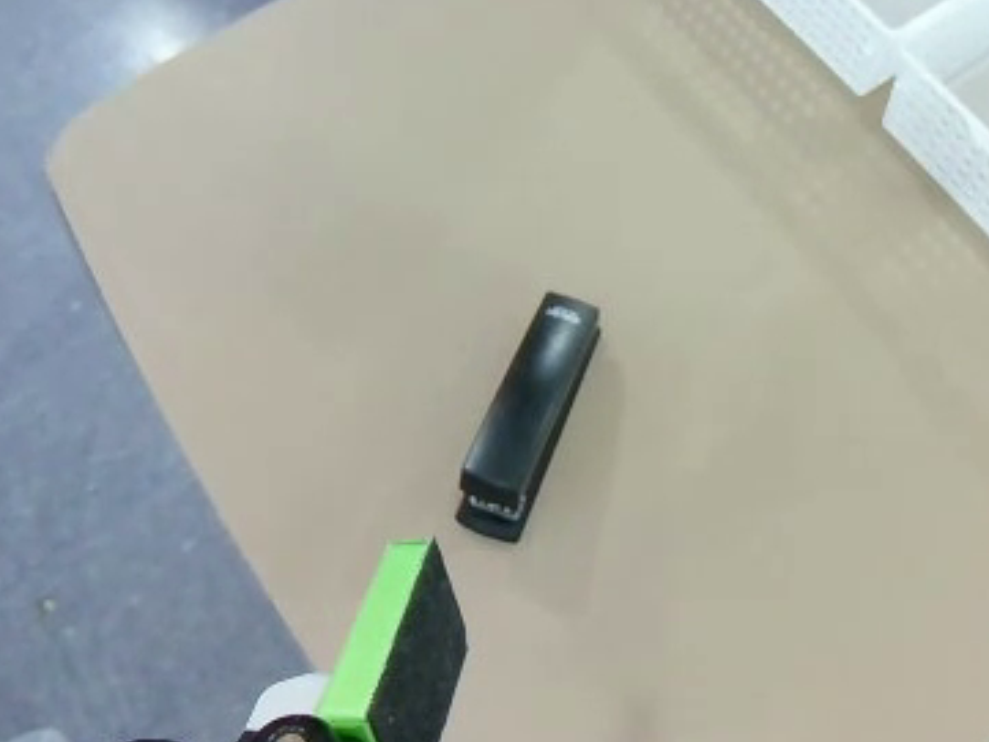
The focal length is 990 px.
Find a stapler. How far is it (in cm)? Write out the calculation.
Pixel: (532, 417)
Opposite edges: (479, 533), (572, 296)
Span in pixels = sqrt((572 - 479)^2 + (533 - 296)^2) = 255 px
Actual span ≈ 12.2 cm
Depth = focal length * actual span / span in pixels = 990 * 12.2 / 255 = 47.4 cm
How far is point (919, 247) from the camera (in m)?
0.557
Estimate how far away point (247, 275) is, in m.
0.517
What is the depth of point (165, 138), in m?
0.552
